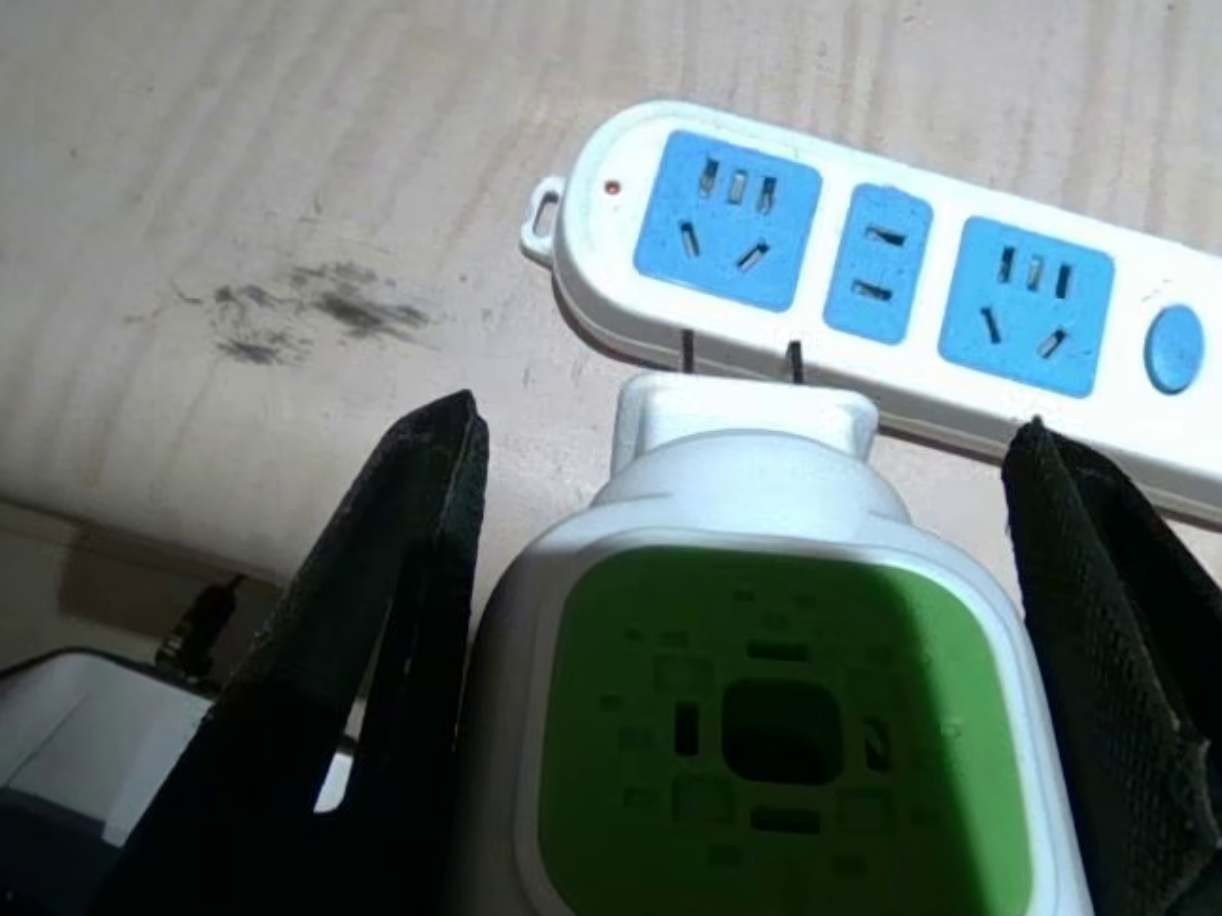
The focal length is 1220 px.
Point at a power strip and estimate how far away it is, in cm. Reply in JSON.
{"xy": [760, 252], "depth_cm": 25.8}
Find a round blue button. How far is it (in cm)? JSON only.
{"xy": [1171, 346], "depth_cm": 25.6}
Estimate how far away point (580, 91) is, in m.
0.294
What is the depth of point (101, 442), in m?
0.274
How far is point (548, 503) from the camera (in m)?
0.269
